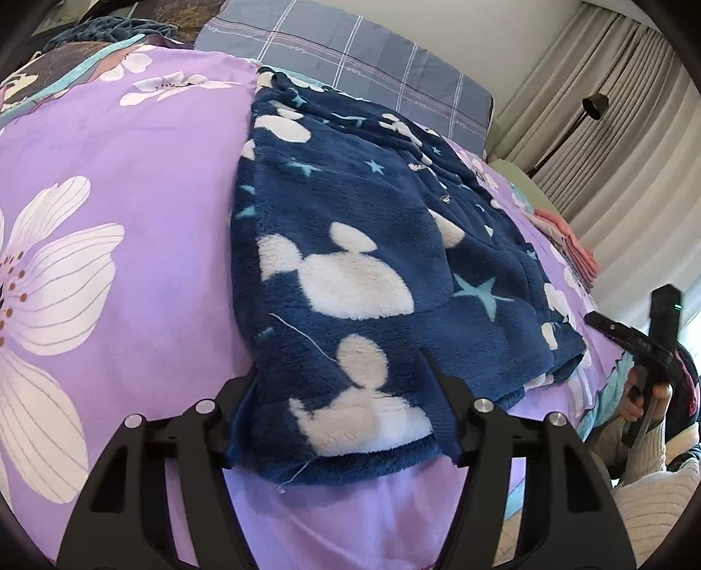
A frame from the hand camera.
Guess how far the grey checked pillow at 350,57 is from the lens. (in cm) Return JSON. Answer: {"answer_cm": 81.8}
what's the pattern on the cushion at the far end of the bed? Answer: It has thin pale lines crossing to form a check pattern.
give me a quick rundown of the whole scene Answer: A dark blue fleecy item with white shapes and teal stars is laid out on a purple floral bed cover. Black gripper jaws are at the bottom edge, and a pillow is at the far end. On the right, a person holds a black device in front of long curtains.
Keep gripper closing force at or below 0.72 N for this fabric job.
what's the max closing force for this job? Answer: The closing force limit is 0.72 N.
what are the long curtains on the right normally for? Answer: blocking light and giving privacy
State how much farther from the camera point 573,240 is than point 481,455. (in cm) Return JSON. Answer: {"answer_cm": 47.3}
